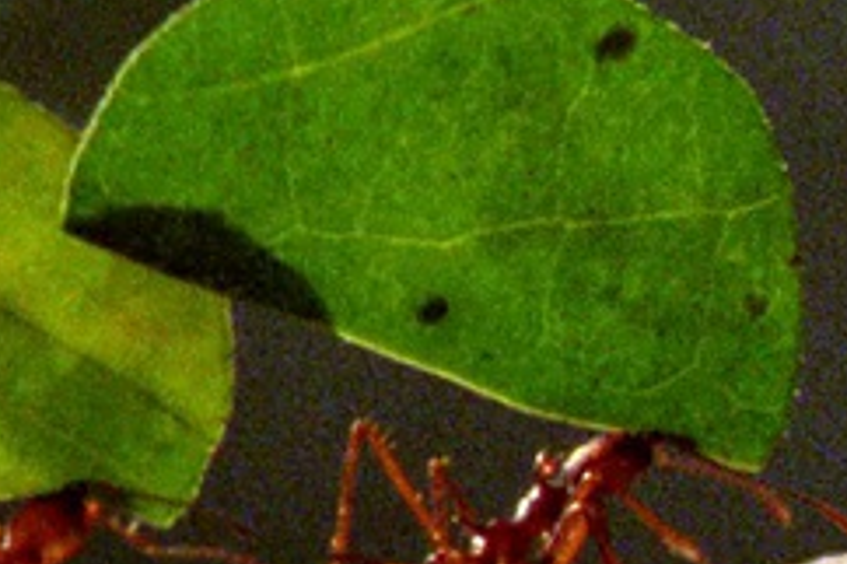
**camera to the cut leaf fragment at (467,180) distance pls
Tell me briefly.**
Estimated at 9.4 cm.

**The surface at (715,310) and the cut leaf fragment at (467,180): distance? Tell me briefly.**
Looks like 0.7 cm.

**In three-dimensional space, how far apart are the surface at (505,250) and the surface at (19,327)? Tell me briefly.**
Best guess: 1.2 cm.

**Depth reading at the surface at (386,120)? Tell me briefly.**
Roughly 9.3 cm from the viewpoint.

